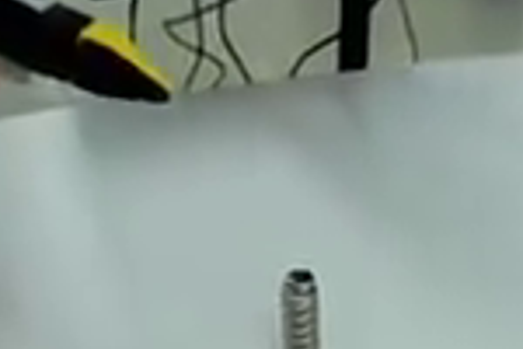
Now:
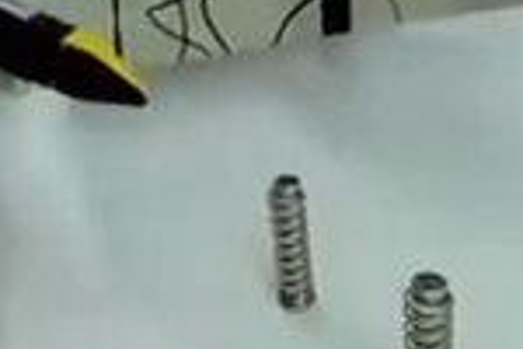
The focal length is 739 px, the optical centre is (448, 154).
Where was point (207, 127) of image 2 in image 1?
[219, 167]
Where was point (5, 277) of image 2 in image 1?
[14, 325]
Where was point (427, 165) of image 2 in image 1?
[436, 235]
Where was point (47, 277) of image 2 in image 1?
[56, 330]
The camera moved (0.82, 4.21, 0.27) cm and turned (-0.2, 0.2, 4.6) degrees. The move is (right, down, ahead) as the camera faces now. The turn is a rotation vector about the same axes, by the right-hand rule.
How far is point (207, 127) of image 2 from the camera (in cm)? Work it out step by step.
In image 1: (219, 167)
Lens distortion: too large to triangulate
Depth ≈ 50.5 cm
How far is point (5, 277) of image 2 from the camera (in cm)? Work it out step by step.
In image 1: (14, 325)
Lens distortion: too large to triangulate
Depth ≈ 31.9 cm
